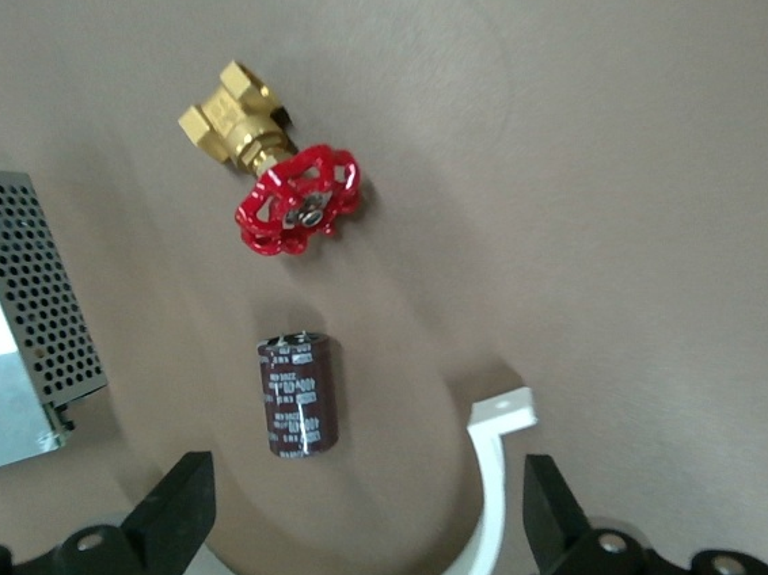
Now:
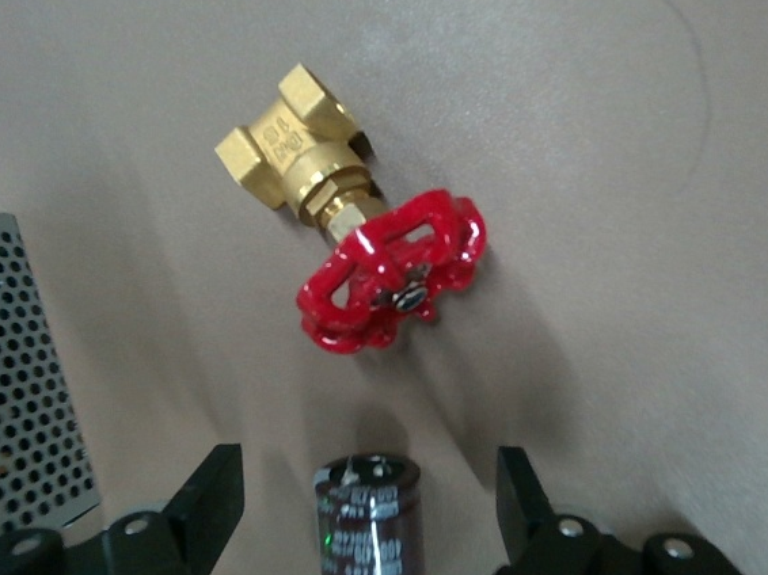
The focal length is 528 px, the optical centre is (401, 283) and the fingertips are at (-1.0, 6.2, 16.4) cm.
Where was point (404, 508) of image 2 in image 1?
[317, 357]
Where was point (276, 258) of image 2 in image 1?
[226, 199]
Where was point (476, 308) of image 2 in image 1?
[367, 228]
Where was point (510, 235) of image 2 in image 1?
[386, 175]
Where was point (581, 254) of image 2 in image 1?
[433, 186]
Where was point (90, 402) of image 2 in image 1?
[95, 311]
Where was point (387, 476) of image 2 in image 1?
[306, 341]
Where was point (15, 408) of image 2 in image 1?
[43, 313]
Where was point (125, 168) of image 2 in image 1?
[112, 136]
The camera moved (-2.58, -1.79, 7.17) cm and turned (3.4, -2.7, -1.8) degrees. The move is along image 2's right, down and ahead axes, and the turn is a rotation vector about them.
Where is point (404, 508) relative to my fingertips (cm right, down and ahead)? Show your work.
In image 1: (317, 357)
Lens distortion: small
With the camera's turn undone = (317, 357) rotated by (-3.4, 2.7, 1.8) degrees = (339, 386)
Disparity in y = 386 - 508 = -122 px
Pixels from centre = 386 - 283 = 103 px
Depth = (focal length * move down - pixels from centre * move ahead) / disparity = (528 * (-1.79) - 103 * 7.17) / (-122) = (-945.12 - 738.51) / (-122) = -1683.63 / (-122) = 13.8 cm
Right of the camera = (x - centre x) * depth / focal length = (404 - 401) * 13.8 / 528 = 0.1 cm
Down from the camera = (y - centre y) * depth / focal length = (508 - 283) * 13.8 / 528 = 5.9 cm
Offset = (right, down, depth) - fingertips = (0.1, 5.9, 13.8) - (-1.0, 6.2, 16.4) = (1.1, -0.3, -2.6) cm
Between the fingers? maybe
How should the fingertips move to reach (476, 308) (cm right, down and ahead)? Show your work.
In image 1: (367, 228)
Lens distortion: small
With the camera's turn undone = (367, 228) rotated by (-3.4, 2.7, 1.8) degrees = (393, 259)
Disparity in x = 393 - 476 = -83 px
Pixels from centre = 393 - 401 = -8 px
Depth = (focal length * move right - pixels from centre * move ahead) / disparity = (528 * (-2.58) - (-8) * 7.17) / (-83) = (-1362.24 - (-57.36)) / (-83) = -1304.88 / (-83) = 15.7 cm
Right of the camera = (x - centre x) * depth / focal length = (476 - 401) * 15.7 / 528 = 2.2 cm
Down from the camera = (y - centre y) * depth / focal length = (308 - 283) * 15.7 / 528 = 0.7 cm
Offset = (right, down, depth) - fingertips = (2.2, 0.7, 15.7) - (-1.0, 6.2, 16.4) = (3.2, -5.5, -0.7) cm
Between the fingers? no
